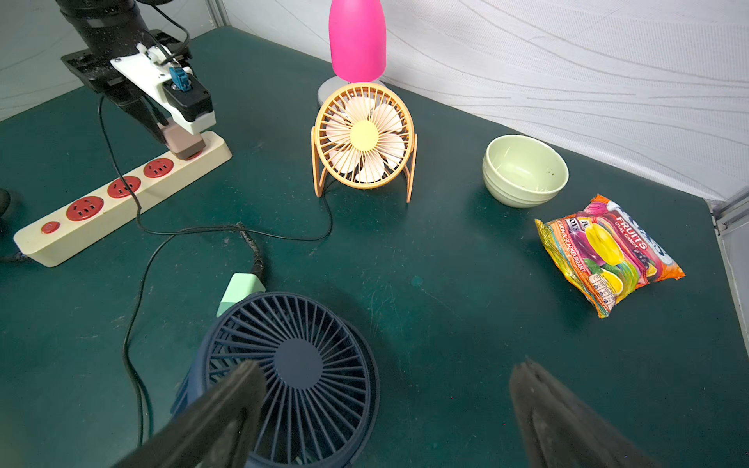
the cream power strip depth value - 32.0 centimeters.
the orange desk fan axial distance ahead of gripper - 30.6 centimeters.
